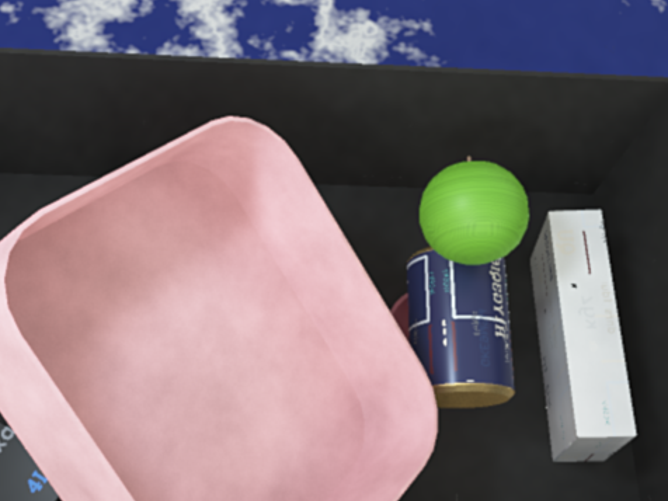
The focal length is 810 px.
Give the depth of the can at x=461, y=329 relative to the camera. Measure in cm. Round it. -> 57 cm
Give the depth of the bin at x=202, y=372 relative to the camera. Measure in cm. Round it. -> 51 cm
Give the depth of pixel x=20, y=119 relative to the camera. Measure in cm. Round it. -> 64 cm
